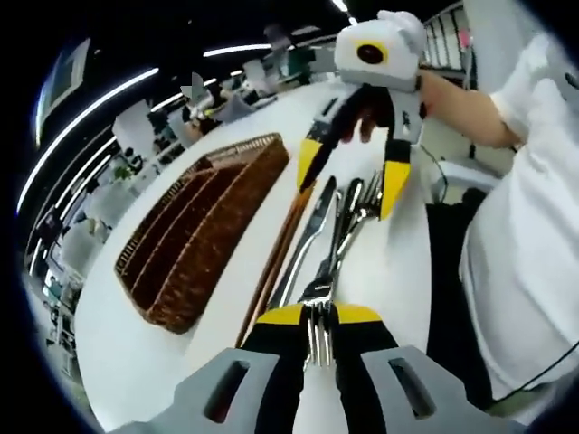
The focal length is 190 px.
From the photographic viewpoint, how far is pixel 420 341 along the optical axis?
0.098 meters

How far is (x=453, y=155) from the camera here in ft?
3.487

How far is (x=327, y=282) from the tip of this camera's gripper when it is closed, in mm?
27

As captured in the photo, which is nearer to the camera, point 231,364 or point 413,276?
point 231,364

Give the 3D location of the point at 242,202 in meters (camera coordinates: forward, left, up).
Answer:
(0.233, 0.086, 0.027)

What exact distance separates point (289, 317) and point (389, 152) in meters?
0.141

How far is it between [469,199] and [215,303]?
44.7cm

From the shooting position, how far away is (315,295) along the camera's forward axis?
144 millimetres

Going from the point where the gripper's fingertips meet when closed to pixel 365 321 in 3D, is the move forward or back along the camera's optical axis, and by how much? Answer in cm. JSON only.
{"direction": "back", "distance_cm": 4.4}

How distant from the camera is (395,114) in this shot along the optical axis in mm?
140

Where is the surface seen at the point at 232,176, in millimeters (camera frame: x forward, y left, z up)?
(297, 132, 78)

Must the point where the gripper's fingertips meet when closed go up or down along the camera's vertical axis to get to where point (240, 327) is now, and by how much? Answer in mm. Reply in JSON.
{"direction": "down", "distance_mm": 41}

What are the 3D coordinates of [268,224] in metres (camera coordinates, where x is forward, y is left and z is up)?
(0.225, 0.050, -0.002)

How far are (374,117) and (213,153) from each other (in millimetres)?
366

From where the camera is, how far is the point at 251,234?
0.725 ft

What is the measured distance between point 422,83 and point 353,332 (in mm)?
219

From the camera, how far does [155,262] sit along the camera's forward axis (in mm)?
184

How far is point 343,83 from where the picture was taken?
15.5cm

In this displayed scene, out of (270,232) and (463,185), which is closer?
(270,232)

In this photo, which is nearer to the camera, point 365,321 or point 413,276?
point 365,321

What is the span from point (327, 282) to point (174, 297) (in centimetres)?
14.6

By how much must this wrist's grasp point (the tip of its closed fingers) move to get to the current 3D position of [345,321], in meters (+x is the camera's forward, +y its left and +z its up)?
(-0.041, -0.019, 0.003)

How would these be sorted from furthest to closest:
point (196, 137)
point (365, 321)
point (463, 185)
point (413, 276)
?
point (196, 137)
point (463, 185)
point (413, 276)
point (365, 321)

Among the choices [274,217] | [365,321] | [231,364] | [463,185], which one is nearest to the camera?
[231,364]

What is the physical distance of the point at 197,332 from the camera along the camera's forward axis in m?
0.145

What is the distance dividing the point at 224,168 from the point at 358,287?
273 millimetres

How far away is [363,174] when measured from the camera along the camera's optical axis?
240 millimetres
